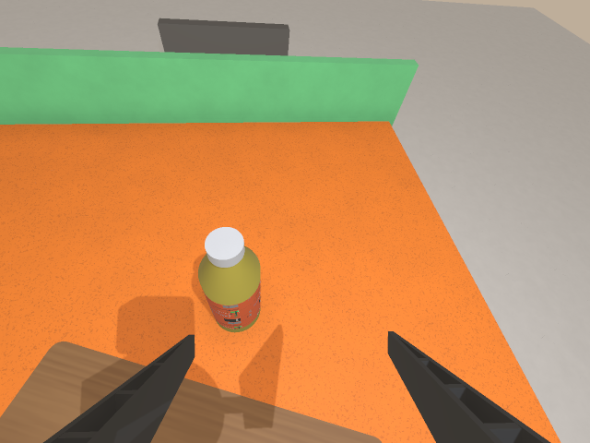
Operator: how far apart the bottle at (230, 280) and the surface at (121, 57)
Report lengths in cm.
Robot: Approx. 41.4 cm
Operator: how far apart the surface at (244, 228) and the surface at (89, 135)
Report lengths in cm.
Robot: Approx. 33.3 cm
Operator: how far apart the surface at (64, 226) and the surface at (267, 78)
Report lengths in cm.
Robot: Approx. 38.1 cm
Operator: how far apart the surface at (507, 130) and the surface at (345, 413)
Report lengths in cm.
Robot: Approx. 272.5 cm
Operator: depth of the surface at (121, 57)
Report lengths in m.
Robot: Approx. 0.435 m
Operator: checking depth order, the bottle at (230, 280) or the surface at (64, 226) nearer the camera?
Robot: The bottle at (230, 280)
